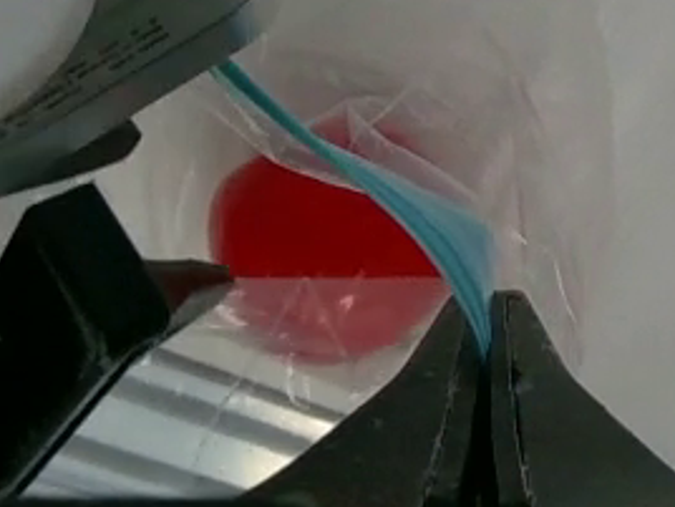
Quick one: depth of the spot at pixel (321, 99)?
Its depth is about 346 millimeters.
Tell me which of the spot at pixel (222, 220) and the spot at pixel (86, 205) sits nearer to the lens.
The spot at pixel (86, 205), I think.
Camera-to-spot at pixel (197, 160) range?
It's about 351 millimeters away.
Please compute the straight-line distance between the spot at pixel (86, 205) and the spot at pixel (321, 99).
Around 210 millimeters, point to point.
